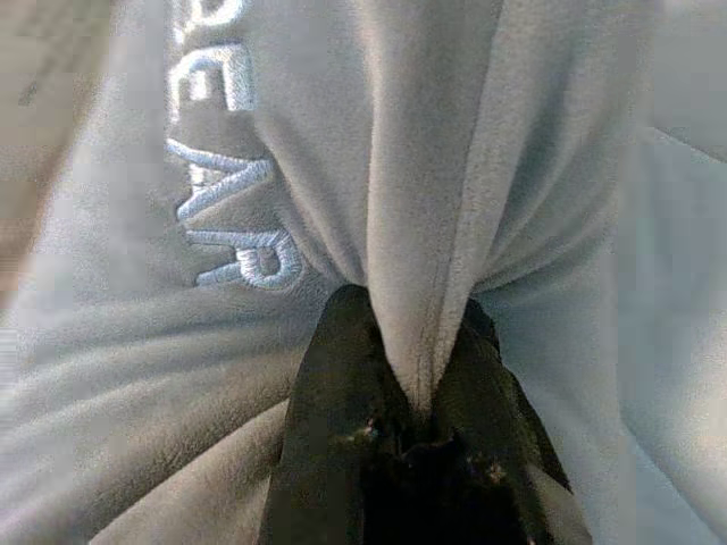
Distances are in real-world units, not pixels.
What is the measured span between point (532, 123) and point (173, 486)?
80 millimetres

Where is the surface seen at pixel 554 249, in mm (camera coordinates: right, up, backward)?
(34, 3, -80)

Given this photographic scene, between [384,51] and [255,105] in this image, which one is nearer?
[384,51]

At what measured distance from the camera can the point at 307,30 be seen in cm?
7.7

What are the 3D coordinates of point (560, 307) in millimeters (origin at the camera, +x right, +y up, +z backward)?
(42, -8, -97)

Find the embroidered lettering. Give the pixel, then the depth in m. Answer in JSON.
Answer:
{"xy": [236, 183], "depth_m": 0.092}

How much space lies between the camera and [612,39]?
0.065 meters

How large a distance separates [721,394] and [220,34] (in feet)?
0.523

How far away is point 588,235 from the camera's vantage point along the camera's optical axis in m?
0.083

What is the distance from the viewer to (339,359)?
0.065m

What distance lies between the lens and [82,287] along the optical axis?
0.384 ft

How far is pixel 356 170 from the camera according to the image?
0.248 feet

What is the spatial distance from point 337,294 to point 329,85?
3.6 centimetres

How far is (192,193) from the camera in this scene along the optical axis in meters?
0.100

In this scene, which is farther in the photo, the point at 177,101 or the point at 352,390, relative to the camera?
the point at 177,101

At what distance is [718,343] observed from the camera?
0.138 m

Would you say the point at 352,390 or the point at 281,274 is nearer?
the point at 352,390

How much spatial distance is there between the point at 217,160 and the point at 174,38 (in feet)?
0.099
